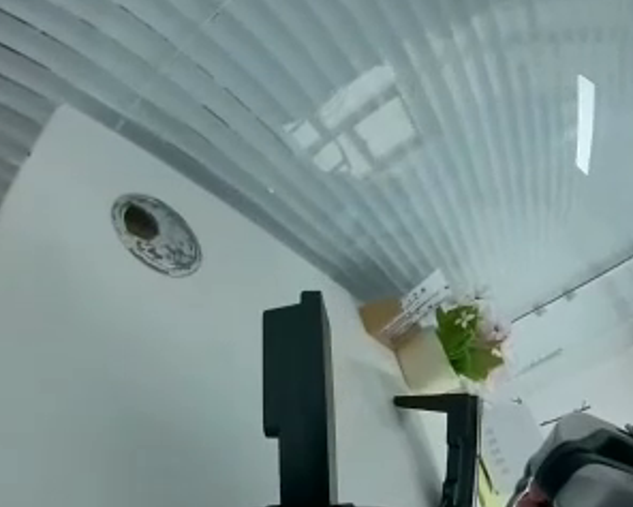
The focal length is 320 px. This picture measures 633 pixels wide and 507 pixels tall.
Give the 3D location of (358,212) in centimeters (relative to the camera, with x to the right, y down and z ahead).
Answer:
(5.2, -5.2, 41.6)

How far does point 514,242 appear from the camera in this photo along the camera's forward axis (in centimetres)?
55.9

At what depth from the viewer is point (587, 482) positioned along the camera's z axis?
0.078 metres

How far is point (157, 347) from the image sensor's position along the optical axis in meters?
0.154

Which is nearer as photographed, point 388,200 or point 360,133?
point 360,133

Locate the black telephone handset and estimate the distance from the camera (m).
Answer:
[298,381], 0.103 m

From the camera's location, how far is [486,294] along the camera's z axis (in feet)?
1.725

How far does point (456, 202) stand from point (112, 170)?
410 mm

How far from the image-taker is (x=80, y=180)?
0.180 metres

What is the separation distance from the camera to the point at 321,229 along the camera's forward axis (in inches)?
16.57

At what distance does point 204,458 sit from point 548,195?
0.593 metres

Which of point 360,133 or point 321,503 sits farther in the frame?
point 360,133

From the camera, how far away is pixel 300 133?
0.316m

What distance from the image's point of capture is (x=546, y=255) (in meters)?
0.618

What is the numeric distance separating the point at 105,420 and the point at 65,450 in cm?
2.2

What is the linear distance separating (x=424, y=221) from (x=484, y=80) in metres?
0.201

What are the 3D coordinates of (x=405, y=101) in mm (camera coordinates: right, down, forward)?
(85, -152, 318)
